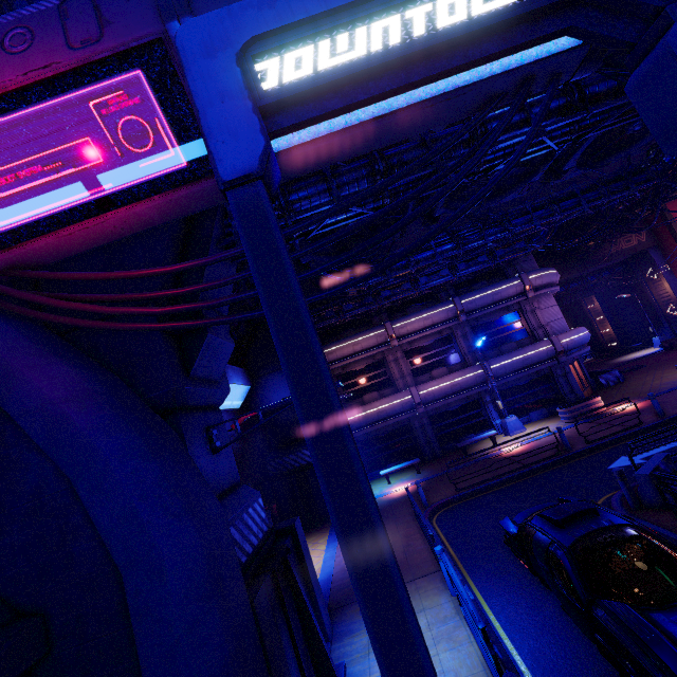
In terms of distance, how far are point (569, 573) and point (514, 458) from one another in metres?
11.7

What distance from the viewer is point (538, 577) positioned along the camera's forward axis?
23.8 ft

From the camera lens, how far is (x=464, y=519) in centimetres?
1230

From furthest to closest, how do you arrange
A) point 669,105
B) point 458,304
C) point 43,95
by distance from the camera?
1. point 458,304
2. point 43,95
3. point 669,105

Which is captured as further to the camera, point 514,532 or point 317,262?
point 317,262

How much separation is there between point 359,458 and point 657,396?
23.8m

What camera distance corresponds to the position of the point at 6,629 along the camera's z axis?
4.02 metres

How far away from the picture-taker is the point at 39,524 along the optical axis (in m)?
4.53

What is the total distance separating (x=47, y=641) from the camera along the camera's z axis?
424cm

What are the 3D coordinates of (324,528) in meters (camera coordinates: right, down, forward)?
(-0.68, 9.09, 16.20)

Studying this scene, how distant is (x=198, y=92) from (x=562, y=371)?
1028 inches

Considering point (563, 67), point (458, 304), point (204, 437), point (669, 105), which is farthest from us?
point (458, 304)

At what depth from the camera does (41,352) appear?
4926 millimetres

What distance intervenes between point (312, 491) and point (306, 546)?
30.3ft

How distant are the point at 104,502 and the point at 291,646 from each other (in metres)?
4.66

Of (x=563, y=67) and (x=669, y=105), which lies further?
(x=563, y=67)

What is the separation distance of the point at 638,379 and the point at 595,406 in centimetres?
819

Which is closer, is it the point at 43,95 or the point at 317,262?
the point at 43,95

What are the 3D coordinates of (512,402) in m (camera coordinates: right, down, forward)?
(11.68, 4.30, 22.72)

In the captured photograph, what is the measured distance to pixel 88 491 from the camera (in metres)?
4.25

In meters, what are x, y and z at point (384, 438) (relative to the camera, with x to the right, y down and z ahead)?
(3.09, 6.72, 22.77)

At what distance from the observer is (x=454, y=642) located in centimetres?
675

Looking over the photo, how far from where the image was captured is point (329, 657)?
668 cm
